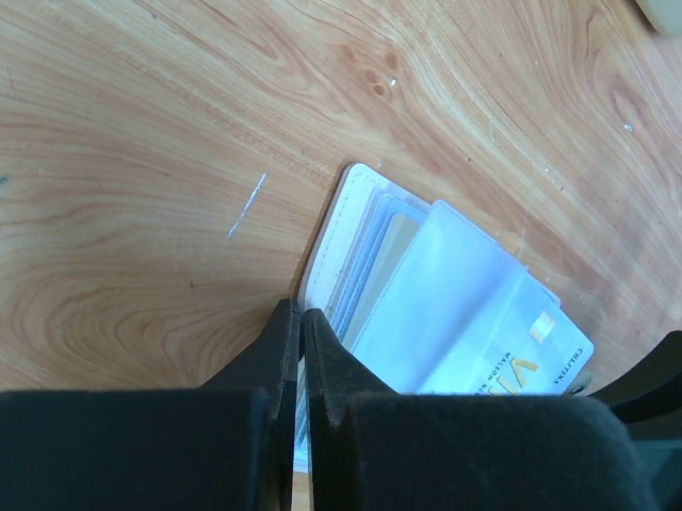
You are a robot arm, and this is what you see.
> Please report the distance between the lens and pixel (44,344).
1: 19.6 cm
2: 10.9 cm
2
> i need the depth for pixel (681,475)
1: 50.2 cm
2: 18.0 cm
3: 30.1 cm
2
> Which is nearer to the camera, would you say: pixel (591,170) or pixel (297,338)?
1: pixel (297,338)
2: pixel (591,170)
1
> What distance is pixel (483,217) from the camera at?
1: 10.4 cm
2: 40.6 cm
3: 5.2 cm
4: 20.5 cm
4
> is pixel (509,331) closer than 11 cm to the camera
1: No
2: Yes
1
